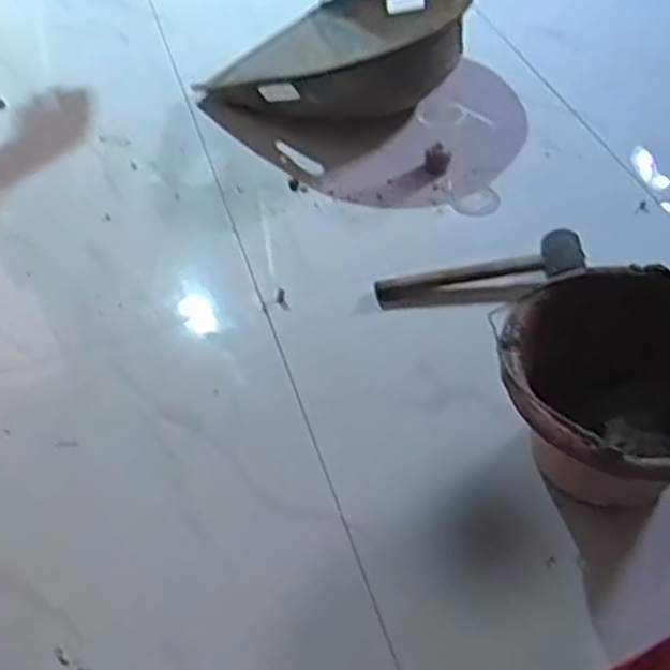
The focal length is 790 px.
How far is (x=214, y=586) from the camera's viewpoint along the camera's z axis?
0.789m

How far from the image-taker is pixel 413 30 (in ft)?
4.693

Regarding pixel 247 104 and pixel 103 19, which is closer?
pixel 247 104

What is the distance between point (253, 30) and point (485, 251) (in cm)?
74.7

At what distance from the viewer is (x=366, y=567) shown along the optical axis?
2.601 feet

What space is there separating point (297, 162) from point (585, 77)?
1.846 ft

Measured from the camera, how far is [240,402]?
3.100ft

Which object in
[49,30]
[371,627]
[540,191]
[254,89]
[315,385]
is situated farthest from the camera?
[49,30]

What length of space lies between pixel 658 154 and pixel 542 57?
339 mm

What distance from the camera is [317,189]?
1.214 metres

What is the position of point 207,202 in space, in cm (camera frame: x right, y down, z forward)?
(-19.3, -20.0, 120.1)

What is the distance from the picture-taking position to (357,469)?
2.888ft

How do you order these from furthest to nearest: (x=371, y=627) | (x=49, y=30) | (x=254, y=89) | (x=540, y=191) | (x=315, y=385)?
(x=49, y=30), (x=254, y=89), (x=540, y=191), (x=315, y=385), (x=371, y=627)

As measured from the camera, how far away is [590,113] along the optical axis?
132.9cm

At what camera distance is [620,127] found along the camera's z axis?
4.409 feet

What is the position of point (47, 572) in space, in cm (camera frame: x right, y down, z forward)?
(-29.5, 24.5, 80.1)

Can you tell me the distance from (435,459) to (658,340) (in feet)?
0.880

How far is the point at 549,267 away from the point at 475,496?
0.355 meters

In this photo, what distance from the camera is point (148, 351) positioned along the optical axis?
1.000 meters

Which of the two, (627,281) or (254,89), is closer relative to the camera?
(627,281)

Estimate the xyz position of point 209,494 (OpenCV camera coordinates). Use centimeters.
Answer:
(-13.8, 17.6, 86.1)

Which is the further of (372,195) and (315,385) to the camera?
(372,195)

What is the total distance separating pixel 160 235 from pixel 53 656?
60.9 centimetres
